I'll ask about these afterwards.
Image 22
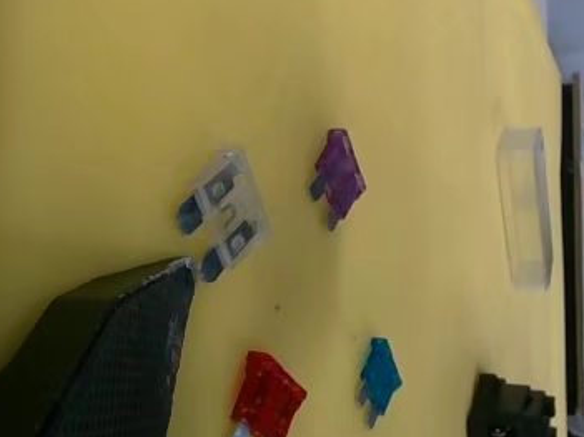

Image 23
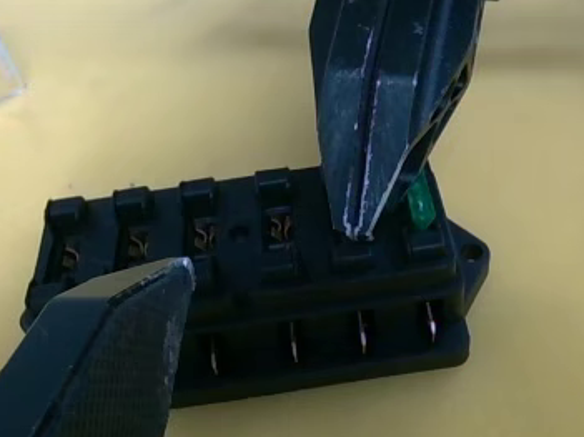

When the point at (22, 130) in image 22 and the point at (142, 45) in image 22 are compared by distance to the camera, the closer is the point at (22, 130) in image 22.
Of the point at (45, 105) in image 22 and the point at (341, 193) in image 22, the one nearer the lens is the point at (45, 105) in image 22.
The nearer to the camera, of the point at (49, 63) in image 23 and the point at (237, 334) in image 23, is the point at (237, 334) in image 23.
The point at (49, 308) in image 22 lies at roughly 80 millimeters from the camera.
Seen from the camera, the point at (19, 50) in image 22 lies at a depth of 85 millimeters.
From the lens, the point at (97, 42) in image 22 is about 96 millimeters away.
